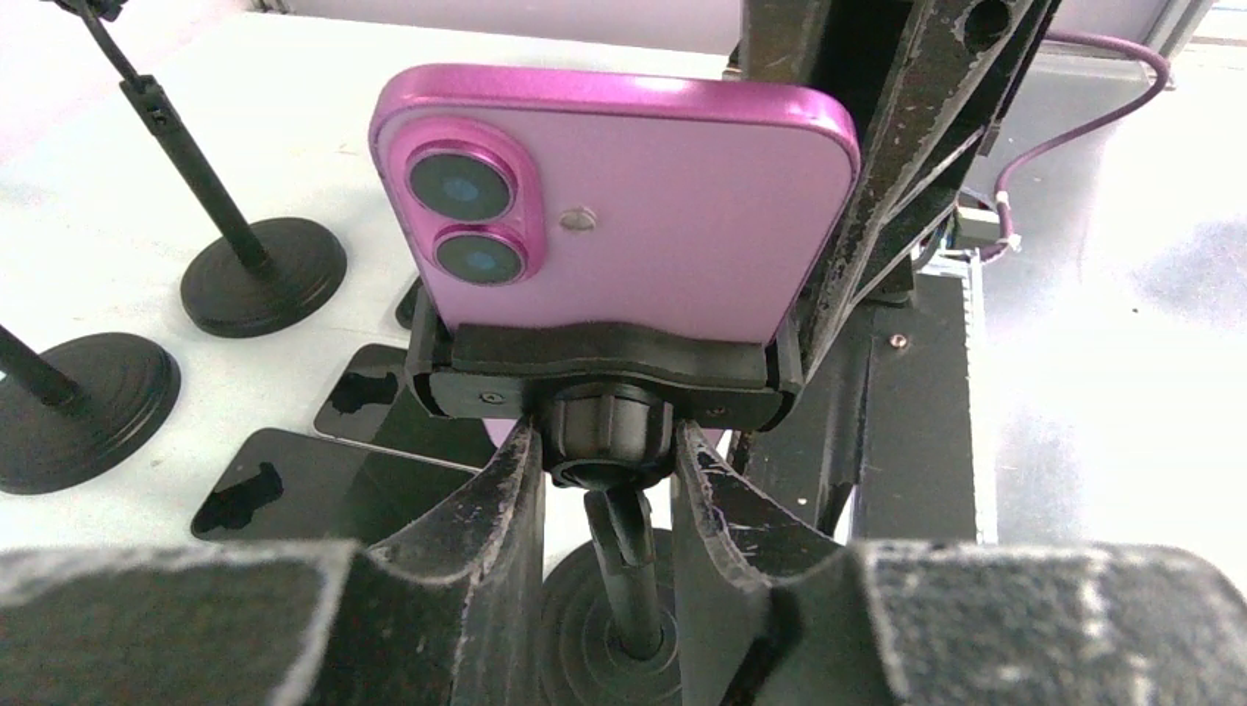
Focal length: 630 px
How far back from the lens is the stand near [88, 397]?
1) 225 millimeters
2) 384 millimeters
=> 2) 384 millimeters
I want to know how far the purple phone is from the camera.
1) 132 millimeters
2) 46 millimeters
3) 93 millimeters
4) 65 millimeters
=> 3) 93 millimeters
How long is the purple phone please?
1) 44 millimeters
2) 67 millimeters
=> 2) 67 millimeters
